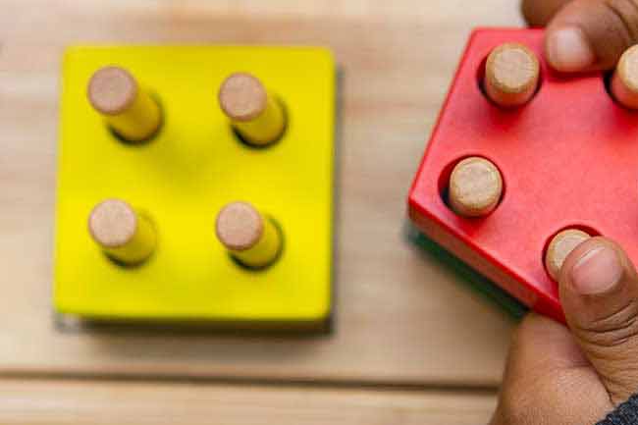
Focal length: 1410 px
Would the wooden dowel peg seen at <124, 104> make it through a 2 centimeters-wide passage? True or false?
true

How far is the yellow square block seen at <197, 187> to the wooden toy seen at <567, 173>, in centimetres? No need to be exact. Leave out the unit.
8

